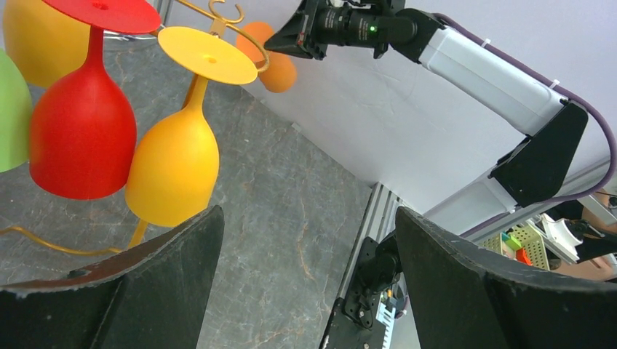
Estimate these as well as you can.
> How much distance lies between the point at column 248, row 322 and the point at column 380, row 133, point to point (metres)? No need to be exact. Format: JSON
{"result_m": 0.53}
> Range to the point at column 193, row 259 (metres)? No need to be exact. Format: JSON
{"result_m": 0.11}
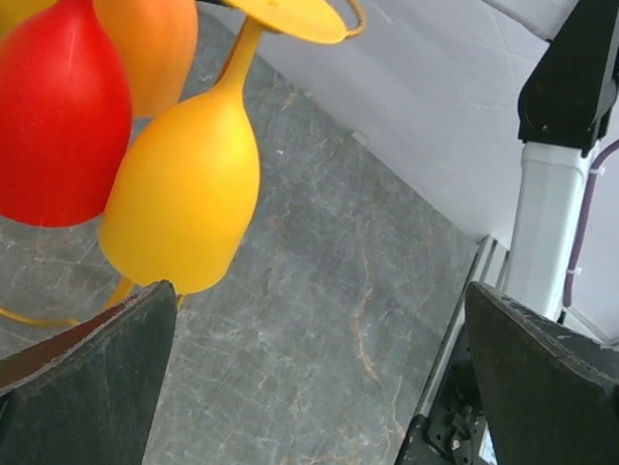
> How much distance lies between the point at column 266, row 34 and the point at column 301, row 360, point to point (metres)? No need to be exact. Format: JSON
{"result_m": 0.53}
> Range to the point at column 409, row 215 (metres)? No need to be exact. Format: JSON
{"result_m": 0.76}
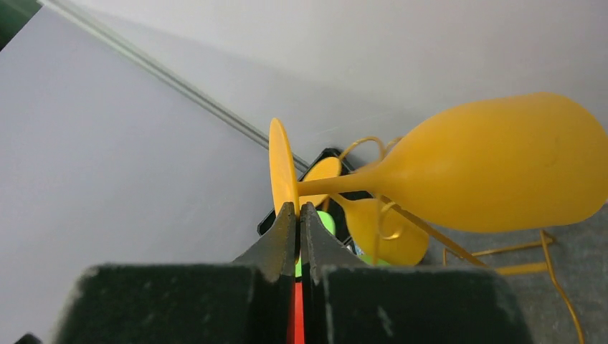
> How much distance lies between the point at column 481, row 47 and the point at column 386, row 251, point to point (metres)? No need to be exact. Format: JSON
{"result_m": 0.26}
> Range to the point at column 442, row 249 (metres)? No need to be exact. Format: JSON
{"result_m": 0.59}
